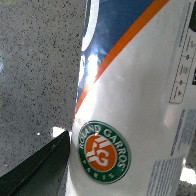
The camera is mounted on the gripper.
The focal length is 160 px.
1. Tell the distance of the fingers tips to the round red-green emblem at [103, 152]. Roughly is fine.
3cm
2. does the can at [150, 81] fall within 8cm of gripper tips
yes
